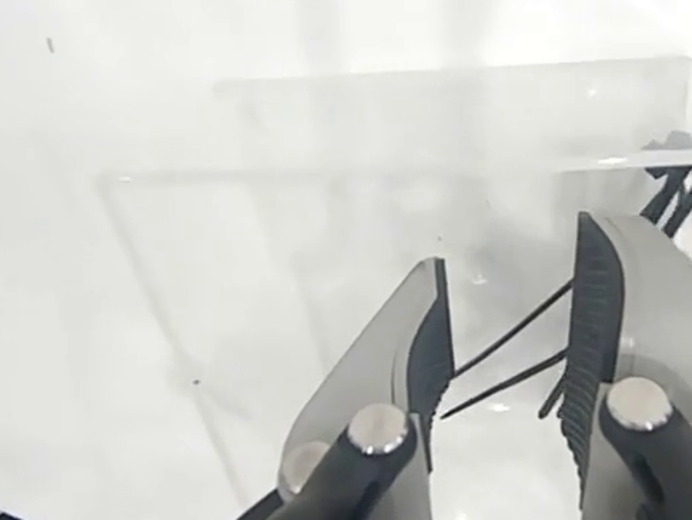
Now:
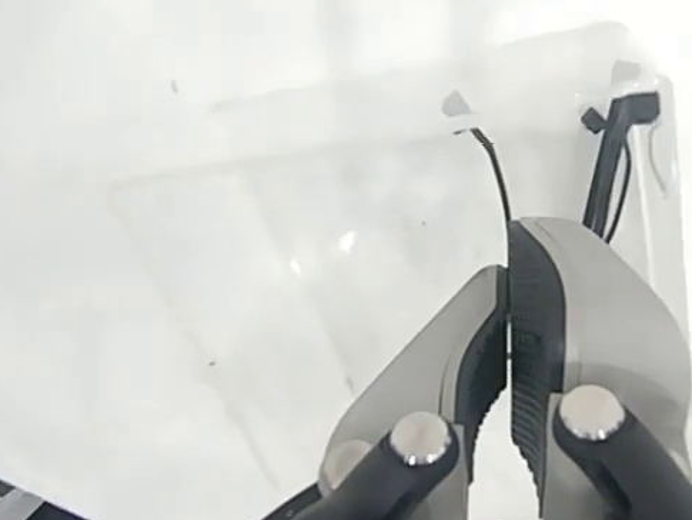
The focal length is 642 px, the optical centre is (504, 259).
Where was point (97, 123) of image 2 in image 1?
out of view
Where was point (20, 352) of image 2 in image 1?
out of view
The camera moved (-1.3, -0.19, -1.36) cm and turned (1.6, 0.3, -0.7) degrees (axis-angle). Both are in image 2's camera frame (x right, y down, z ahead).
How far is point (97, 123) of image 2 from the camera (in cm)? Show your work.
Match in image 1: out of view, so can't triangulate
Depth by eye: about 14.1 cm
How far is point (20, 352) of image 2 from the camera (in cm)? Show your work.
Match in image 1: out of view, so can't triangulate
Depth by eye: about 17.7 cm
